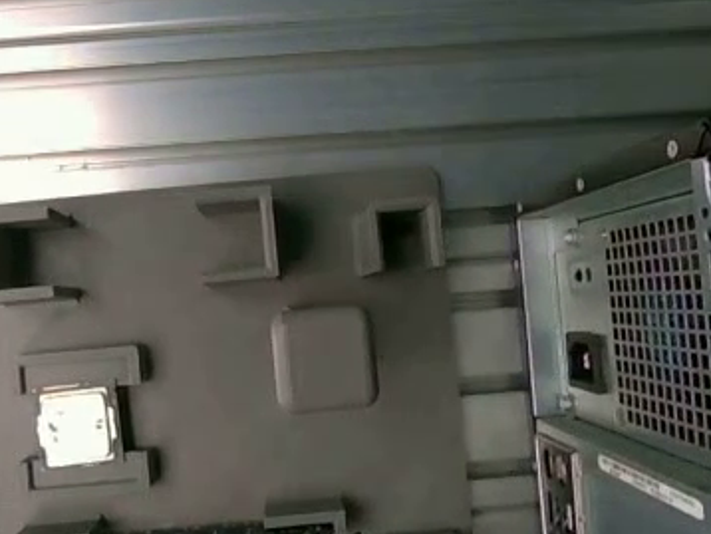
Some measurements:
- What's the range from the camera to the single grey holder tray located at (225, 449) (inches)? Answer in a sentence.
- The distance from the camera to the single grey holder tray located at (225, 449) is 14.1 in.
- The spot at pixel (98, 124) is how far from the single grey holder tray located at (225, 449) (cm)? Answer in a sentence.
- The direct distance between the single grey holder tray located at (225, 449) and the spot at pixel (98, 124) works out to 16.5 cm.
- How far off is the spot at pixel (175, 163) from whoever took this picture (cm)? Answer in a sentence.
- Seen from the camera, the spot at pixel (175, 163) lies at a depth of 36.8 cm.
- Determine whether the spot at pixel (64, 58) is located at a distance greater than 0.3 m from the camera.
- Yes.
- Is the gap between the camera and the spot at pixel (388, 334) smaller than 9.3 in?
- No.
